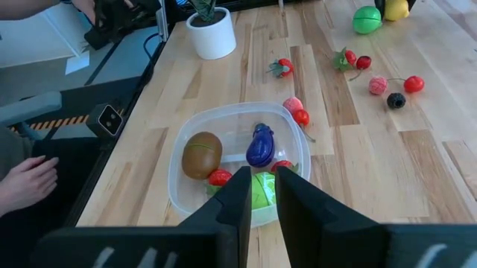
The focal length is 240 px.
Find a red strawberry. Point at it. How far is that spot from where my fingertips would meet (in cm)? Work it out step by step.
Where the fingertips would meet: at (267, 177), depth ≈ 10.9 cm
Red strawberry: at (219, 177), depth ≈ 30.3 cm
Forward = object depth - fingertip depth = 30.3 - 10.9 = 19.4 cm
Right of the fingertips ≈ -4.1 cm
Down from the fingertips ≈ 3.4 cm
Total distance = √(forward² + right² + down²) = √(19.4² + (-4.1)² + 3.4²) = 20.1 cm
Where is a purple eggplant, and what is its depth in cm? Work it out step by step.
Position in the image: (261, 151)
Edge pixels: (251, 142), (274, 150)
Apparent span = √((274 - 251)² + (150 - 142)²) = 24 px
Actual span ≈ 3.1 cm
Depth = focal length · actual span / apparent span = 240 · 3.1 / 24 = 31.0 cm
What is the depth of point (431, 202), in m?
0.264
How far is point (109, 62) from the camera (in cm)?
237.9
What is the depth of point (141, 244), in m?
0.036
